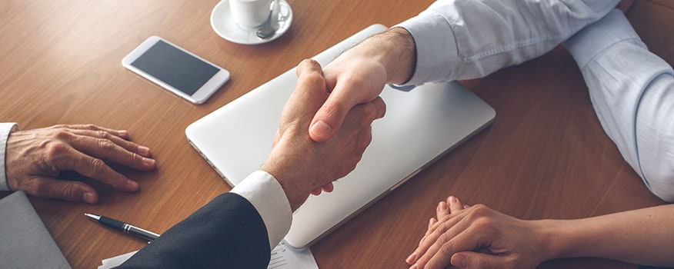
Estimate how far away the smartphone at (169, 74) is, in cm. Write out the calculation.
Opposite edges: (134, 48), (217, 90)
Actual size parallel to the image plane ~ 18.0 cm
Size in pixels = sqrt((217 - 134)**2 + (90 - 48)**2) = 93 px
Focal length ~ 560 px
Depth = focal length * actual size / size in pixels = 560 * 18.0 / 93 = 108.4 cm
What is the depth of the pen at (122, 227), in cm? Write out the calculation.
Opposite edges: (84, 213), (155, 238)
Actual size parallel to the image plane ~ 11.7 cm
Size in pixels = sqrt((155 - 84)**2 + (238 - 213)**2) = 75 px
Depth = focal length * actual size / size in pixels = 560 * 11.7 / 75 = 87.4 cm
